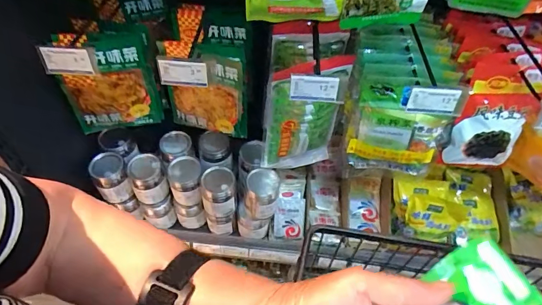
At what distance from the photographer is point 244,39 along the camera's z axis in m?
0.68

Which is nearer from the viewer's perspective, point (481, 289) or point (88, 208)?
point (481, 289)

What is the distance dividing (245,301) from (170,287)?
0.174ft

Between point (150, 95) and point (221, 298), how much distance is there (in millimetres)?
518

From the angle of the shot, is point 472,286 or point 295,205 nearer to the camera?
point 472,286

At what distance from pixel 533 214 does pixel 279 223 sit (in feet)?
2.00

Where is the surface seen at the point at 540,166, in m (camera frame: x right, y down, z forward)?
(0.528, 0.027, 0.721)

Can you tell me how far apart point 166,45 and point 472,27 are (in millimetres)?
554

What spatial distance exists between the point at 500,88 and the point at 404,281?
527mm

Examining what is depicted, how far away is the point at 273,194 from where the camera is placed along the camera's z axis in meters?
0.74

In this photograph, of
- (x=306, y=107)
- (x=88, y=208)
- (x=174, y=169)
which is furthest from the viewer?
(x=174, y=169)

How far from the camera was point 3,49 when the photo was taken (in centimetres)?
54.3

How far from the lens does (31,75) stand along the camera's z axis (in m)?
0.59

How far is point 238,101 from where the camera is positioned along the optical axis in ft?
2.06

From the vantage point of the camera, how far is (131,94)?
67.4 cm

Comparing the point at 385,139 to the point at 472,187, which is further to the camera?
the point at 472,187

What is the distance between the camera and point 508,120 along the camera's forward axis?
0.65 meters

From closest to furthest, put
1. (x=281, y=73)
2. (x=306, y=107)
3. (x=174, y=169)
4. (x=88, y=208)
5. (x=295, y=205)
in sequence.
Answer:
(x=88, y=208) → (x=281, y=73) → (x=306, y=107) → (x=174, y=169) → (x=295, y=205)

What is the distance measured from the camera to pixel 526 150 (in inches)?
28.51

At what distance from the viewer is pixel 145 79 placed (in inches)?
25.82

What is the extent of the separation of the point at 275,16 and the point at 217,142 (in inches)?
14.30

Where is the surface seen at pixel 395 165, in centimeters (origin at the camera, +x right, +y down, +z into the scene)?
(23.3, 2.4, 68.8)

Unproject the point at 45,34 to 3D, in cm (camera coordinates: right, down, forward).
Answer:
(-35.0, -18.3, 57.2)
